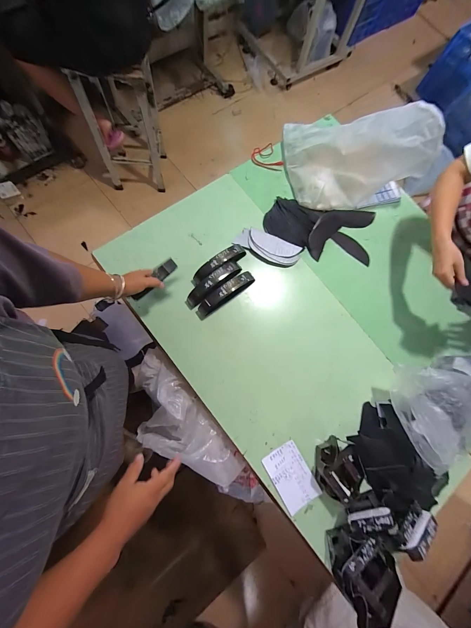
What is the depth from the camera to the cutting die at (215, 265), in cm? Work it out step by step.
Opposite edges: (191, 280), (243, 248)
Real size parallel to the image plane ≈ 18.5 cm
Apparent size = sqrt((243 - 191)^2 + (280 - 248)^2) = 61 px
Focal length ≈ 250 px
Distance = focal length * real size / apparent size = 250 * 18.5 / 61 = 75.8 cm
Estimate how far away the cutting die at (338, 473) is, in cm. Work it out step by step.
Opposite edges: (337, 437), (337, 501)
Real size parallel to the image plane ≈ 17.0 cm
Apparent size = 501 - 437 = 64 px
Distance = focal length * real size / apparent size = 250 * 17.0 / 64 = 66.4 cm
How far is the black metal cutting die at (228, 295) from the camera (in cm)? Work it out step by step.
Opposite edges: (196, 314), (251, 275)
Real size parallel to the image plane ≈ 20.0 cm
Apparent size = sqrt((251 - 196)^2 + (314 - 275)^2) = 67 px
Distance = focal length * real size / apparent size = 250 * 20.0 / 67 = 74.6 cm
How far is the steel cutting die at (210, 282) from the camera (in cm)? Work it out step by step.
Opposite edges: (186, 304), (237, 263)
Real size parallel to the image plane ≈ 19.7 cm
Apparent size = sqrt((237 - 186)^2 + (304 - 263)^2) = 65 px
Distance = focal length * real size / apparent size = 250 * 19.7 / 65 = 75.8 cm
